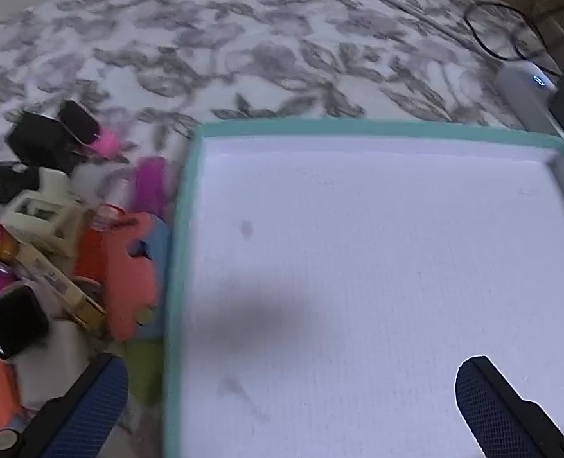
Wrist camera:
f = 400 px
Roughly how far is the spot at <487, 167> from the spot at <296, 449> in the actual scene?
237 mm
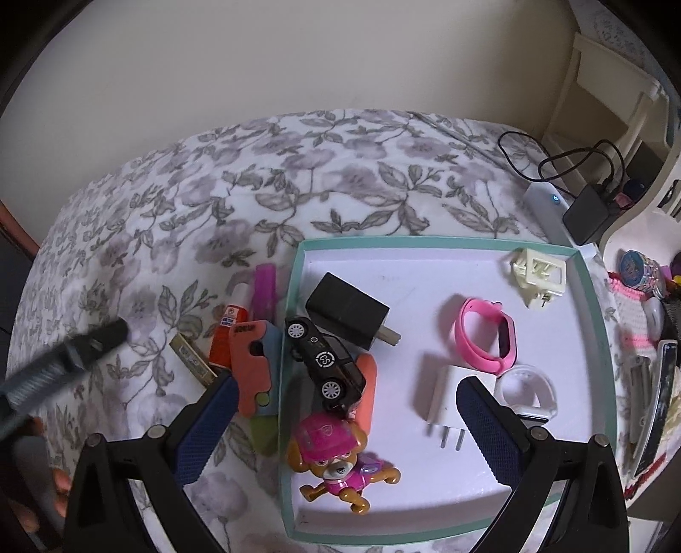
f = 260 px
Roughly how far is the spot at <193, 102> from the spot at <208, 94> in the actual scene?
39 mm
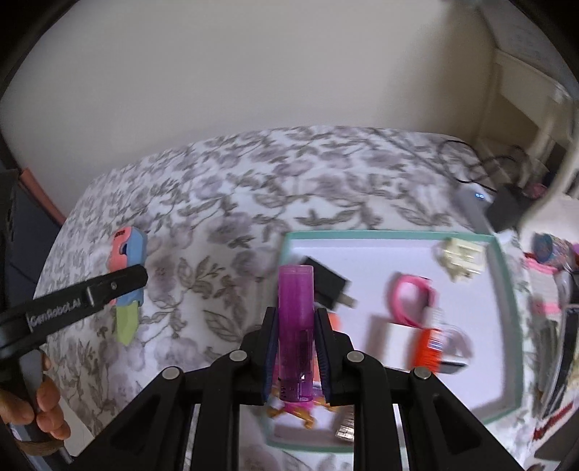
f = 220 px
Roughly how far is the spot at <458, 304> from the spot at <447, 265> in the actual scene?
52 mm
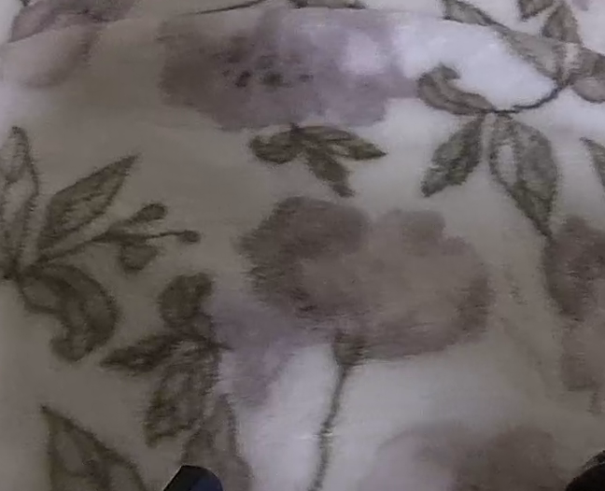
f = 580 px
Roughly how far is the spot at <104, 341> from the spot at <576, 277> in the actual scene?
134 mm
